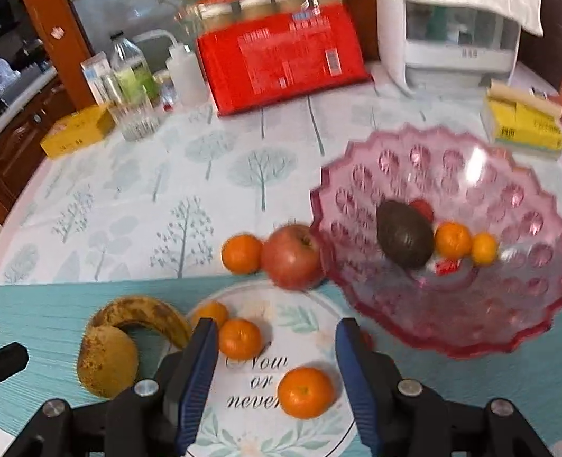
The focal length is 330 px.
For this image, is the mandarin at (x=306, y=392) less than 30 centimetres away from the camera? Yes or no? yes
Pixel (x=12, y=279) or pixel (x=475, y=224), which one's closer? pixel (x=475, y=224)
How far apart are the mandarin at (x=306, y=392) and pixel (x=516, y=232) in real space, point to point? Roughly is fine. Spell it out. twenty-eight centimetres
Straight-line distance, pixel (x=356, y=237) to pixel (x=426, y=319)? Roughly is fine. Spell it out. eleven centimetres
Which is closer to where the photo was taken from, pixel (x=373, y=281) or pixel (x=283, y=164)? pixel (x=373, y=281)
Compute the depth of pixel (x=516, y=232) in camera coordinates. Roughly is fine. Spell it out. twenty-nine centimetres
